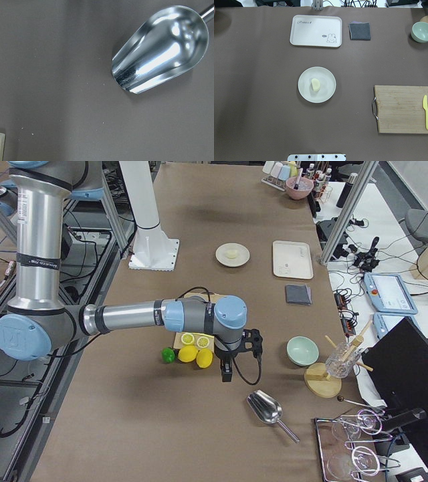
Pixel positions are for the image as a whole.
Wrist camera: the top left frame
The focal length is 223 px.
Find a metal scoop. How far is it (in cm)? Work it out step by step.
Pixel: (160, 49)
Opposite edges: (160, 10), (201, 59)
Size in the image = sqrt((201 - 160)**2 + (59 - 10)**2) = 64 px
True size ~ 9.3 cm
Distance from the camera = focal length * true size / size in the image = 223 * 9.3 / 64 = 32.4 cm
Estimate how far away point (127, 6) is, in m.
0.36
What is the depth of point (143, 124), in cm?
36.7
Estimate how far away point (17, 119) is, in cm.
36.8
